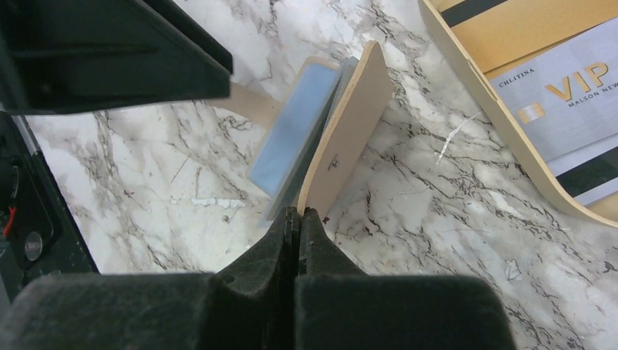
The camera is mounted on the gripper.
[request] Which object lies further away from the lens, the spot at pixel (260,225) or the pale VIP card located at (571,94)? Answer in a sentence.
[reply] Of the pair the spot at pixel (260,225) and the pale VIP card located at (571,94), the one farther out is the spot at pixel (260,225).
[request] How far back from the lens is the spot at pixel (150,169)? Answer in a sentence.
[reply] The spot at pixel (150,169) sits 30.6 centimeters from the camera.
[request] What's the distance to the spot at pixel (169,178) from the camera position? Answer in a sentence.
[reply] The distance from the camera to the spot at pixel (169,178) is 29.4 centimeters.
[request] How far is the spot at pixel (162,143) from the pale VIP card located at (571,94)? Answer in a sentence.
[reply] Going straight from the spot at pixel (162,143) to the pale VIP card located at (571,94) covers 29.9 centimeters.
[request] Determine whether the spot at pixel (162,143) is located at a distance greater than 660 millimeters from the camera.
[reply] nope
